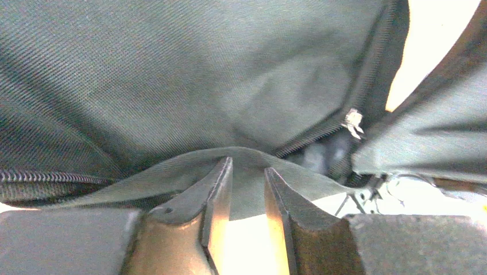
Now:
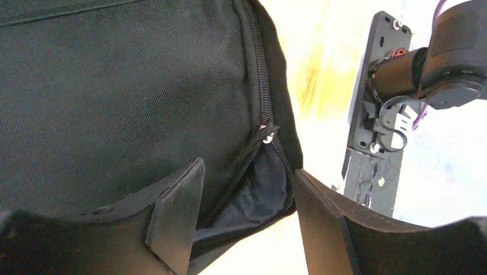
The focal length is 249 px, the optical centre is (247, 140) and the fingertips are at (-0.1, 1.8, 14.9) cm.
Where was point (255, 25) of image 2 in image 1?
[394, 9]
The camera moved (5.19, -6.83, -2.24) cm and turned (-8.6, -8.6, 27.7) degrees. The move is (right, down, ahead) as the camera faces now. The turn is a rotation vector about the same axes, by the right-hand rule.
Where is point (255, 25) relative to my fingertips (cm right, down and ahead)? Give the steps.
Same point in image 1: (394, 9)
Lens distortion: small
With the camera's turn undone = (394, 9) rotated by (8.6, 8.6, -27.7) degrees = (362, -136)
Parallax in y = -136 - 25 = -161 px
Pixels from centre = -136 - 140 = -276 px
Depth = (focal length * move down - pixels from centre * move ahead) / parallax = (249 * (-6.83) - (-276) * (-2.24)) / (-161) = (-1700.67 - 618.24) / (-161) = -2318.91 / (-161) = 14.4 cm
Right of the camera = (x - centre x) * depth / focal length = (255 - 247) * 14.4 / 249 = 0.5 cm
Down from the camera = (y - centre y) * depth / focal length = (25 - 140) * 14.4 / 249 = -6.7 cm
From the fingertips = (right, down, depth) - fingertips = (0.5, -6.7, 14.4) - (-0.1, 1.8, 14.9) = (0.6, -8.5, -0.5) cm
Between the fingers? no
